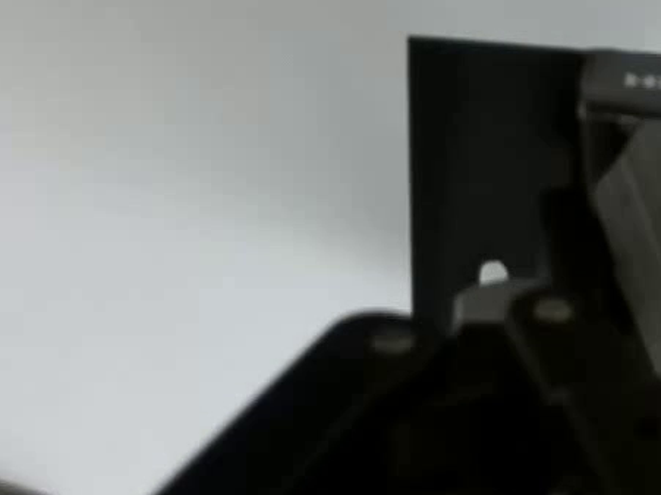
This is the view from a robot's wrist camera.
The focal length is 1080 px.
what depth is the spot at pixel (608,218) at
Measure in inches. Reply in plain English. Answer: Measured from the camera, the spot at pixel (608,218) is 5.7 in away.
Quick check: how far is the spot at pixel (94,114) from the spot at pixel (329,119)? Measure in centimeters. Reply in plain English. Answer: The distance from the spot at pixel (94,114) to the spot at pixel (329,119) is 6.9 cm.
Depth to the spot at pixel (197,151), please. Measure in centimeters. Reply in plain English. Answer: The spot at pixel (197,151) is at a depth of 32.5 cm.
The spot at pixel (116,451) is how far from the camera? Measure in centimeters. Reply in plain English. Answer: The distance between the lens and the spot at pixel (116,451) is 36.4 cm.
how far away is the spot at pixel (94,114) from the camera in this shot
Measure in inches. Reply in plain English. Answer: The camera sees the spot at pixel (94,114) at a depth of 12.9 in.
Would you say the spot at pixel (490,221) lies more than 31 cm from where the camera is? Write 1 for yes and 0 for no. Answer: 0
